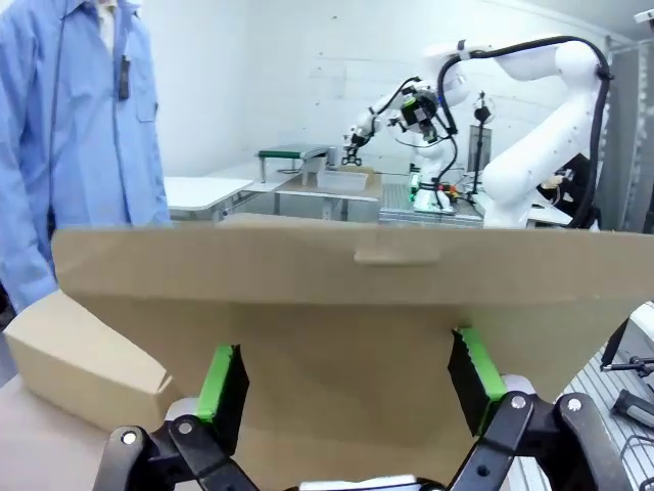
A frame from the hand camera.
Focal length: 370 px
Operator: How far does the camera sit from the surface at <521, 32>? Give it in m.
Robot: 2.781
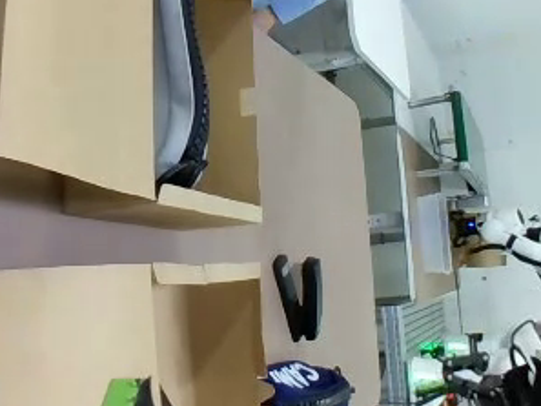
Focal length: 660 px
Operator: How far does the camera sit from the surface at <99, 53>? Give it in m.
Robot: 0.394
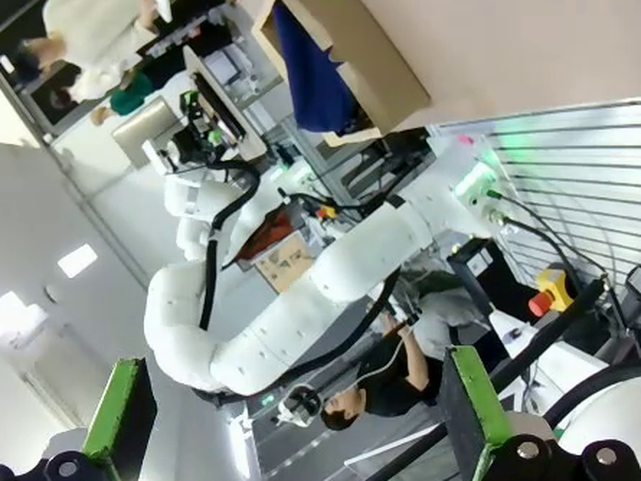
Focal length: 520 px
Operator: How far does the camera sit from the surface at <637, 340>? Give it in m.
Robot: 0.685
